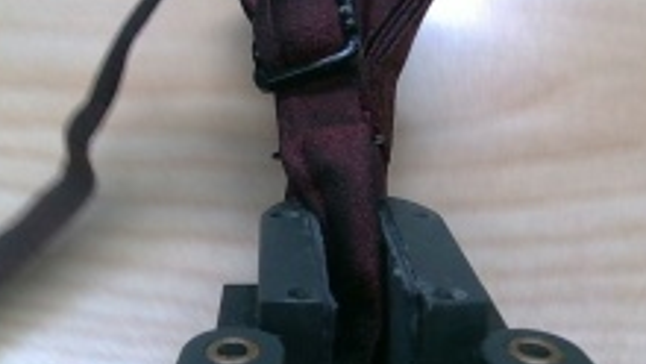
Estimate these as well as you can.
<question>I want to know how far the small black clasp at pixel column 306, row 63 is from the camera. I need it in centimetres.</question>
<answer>Approx. 9.8 cm</answer>
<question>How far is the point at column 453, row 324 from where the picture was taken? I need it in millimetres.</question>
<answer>Approx. 75 mm</answer>
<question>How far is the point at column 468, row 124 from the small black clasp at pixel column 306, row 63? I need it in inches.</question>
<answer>Approx. 2.6 in</answer>
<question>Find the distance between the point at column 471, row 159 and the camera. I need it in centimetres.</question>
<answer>Approx. 14.6 cm</answer>
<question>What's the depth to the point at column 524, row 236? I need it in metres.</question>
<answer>Approx. 0.135 m</answer>
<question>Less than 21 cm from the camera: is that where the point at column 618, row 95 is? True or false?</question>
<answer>True</answer>
